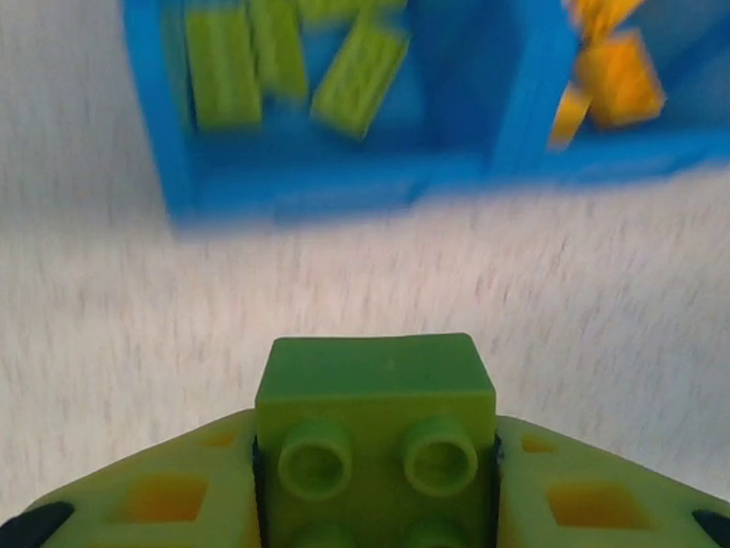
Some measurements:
(1) What is the direct line distance between the small green lego @ (348,98) and the green brick @ (377,427), in inches? No need to be exact. Use a full sentence.
Solution: Taking depth into account, the small green lego @ (348,98) and the green brick @ (377,427) are 10 in apart.
(2) Compared to 0.53 in, is the small green lego @ (348,98) wider? Yes or no?
Solution: yes
(3) Range to the green brick @ (377,427), in inches? No need to be exact. Use a full sentence.
Solution: The green brick @ (377,427) lies at roughly 3 in from the camera.
